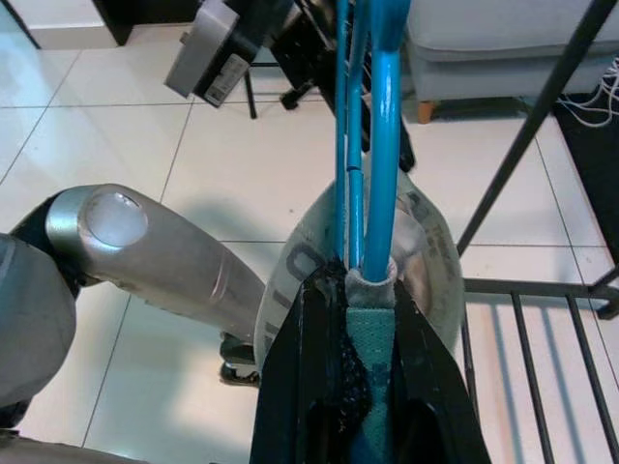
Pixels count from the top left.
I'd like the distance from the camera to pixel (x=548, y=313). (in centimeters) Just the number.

86.7

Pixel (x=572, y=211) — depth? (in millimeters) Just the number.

981

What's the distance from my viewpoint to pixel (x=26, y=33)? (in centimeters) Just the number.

150.6

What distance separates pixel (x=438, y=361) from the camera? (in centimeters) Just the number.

7.2

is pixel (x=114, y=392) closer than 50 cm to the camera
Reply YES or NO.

NO

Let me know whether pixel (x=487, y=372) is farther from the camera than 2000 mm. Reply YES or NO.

NO

